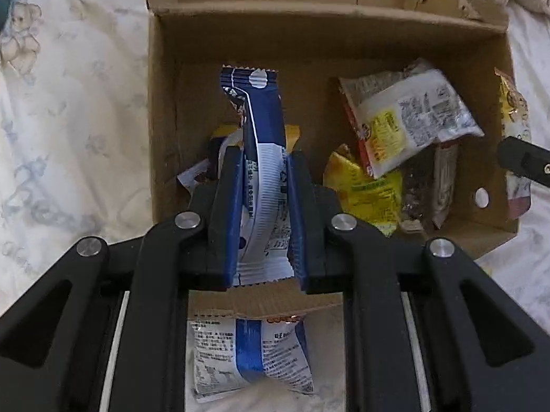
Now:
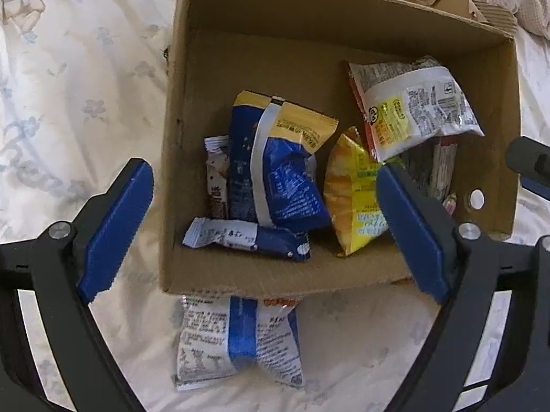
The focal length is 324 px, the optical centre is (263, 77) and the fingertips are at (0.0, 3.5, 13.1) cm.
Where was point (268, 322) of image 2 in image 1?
[273, 338]
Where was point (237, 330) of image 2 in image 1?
[244, 347]
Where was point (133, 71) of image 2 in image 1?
[129, 103]
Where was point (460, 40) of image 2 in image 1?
[451, 39]
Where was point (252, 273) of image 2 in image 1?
[252, 295]
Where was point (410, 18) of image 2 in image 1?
[394, 27]
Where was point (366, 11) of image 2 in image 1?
[343, 29]
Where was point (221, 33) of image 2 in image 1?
[205, 64]
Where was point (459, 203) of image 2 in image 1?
[466, 202]
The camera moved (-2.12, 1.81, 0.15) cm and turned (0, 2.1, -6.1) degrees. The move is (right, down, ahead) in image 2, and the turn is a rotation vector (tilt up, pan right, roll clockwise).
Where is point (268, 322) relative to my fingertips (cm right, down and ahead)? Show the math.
In image 1: (273, 338)
Lens distortion: too large to triangulate
Estimated depth ≈ 16.3 cm
Right of the camera ≈ 0.3 cm
Down from the camera ≈ 15.7 cm
From the fingertips = (right, down, depth) − fingertips = (0.3, 15.7, 16.3) − (0.0, 3.5, 13.1) = (0.3, 12.2, 3.2) cm
Would the fingertips close on that exact spot? no
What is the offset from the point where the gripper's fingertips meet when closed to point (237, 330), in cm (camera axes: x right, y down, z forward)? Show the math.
In image 1: (244, 347)
Lens distortion: too large to triangulate
Estimated depth ≈ 15.6 cm
Right of the camera ≈ -1.6 cm
Down from the camera ≈ 15.8 cm
From the fingertips = (right, down, depth) − fingertips = (-1.6, 15.8, 15.6) − (0.0, 3.5, 13.1) = (-1.6, 12.3, 2.5) cm
Would the fingertips close on that exact spot? no
